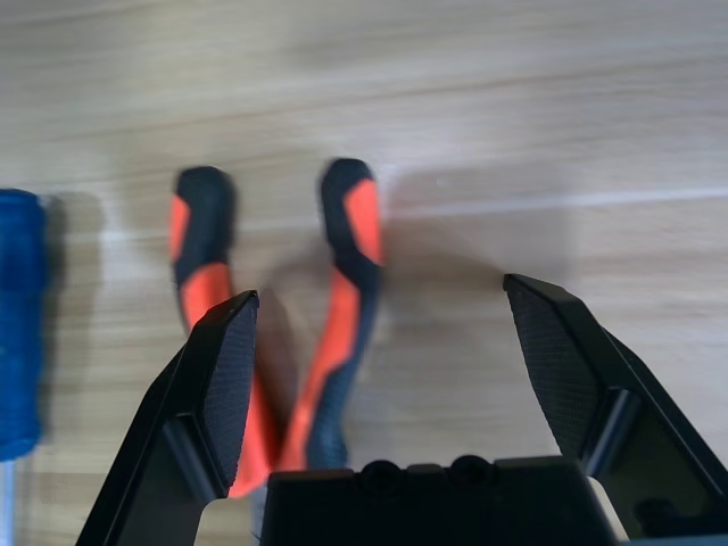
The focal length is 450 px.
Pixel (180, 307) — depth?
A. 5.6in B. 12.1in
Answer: A. 5.6in
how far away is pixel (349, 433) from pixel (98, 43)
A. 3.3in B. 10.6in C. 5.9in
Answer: C. 5.9in
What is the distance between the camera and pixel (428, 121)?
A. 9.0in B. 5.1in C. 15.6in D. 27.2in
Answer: B. 5.1in
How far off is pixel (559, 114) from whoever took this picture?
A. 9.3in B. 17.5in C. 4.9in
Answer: C. 4.9in
